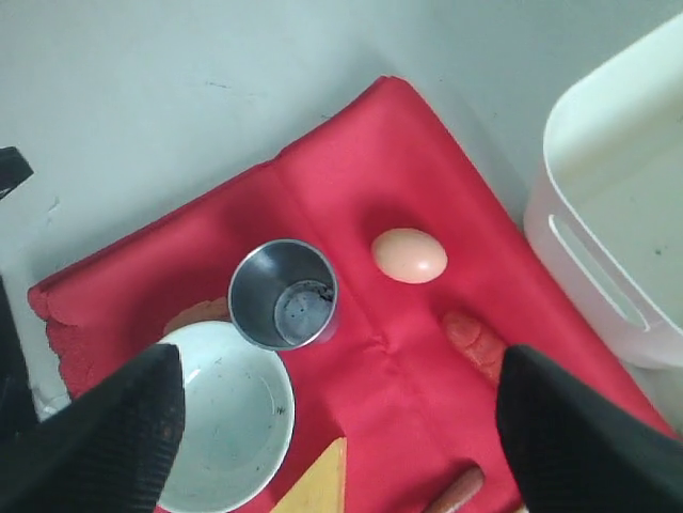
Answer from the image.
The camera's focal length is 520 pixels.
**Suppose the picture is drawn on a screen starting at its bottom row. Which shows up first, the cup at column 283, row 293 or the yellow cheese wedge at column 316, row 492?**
the yellow cheese wedge

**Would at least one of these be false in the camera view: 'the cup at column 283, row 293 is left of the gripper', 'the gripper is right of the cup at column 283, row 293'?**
no

